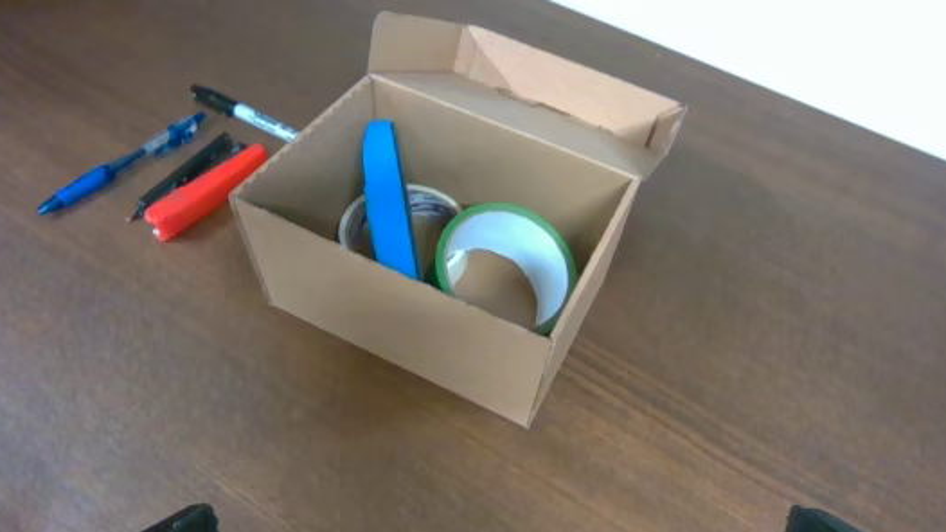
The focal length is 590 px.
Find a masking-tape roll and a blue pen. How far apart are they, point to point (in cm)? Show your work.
Masking-tape roll: at (499, 227), depth ≈ 37.7 cm
Blue pen: at (178, 133), depth ≈ 47.0 cm
Difference in the image plane ≈ 27.7 cm
Depth difference = 47.0 − 37.7 = 9.3 cm
Total distance = √(difference in the image plane² + depth difference²) = √(27.7² + 9.3²) = 29.2 cm
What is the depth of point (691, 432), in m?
0.371
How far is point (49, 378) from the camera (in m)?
0.351
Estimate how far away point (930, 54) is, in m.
0.514
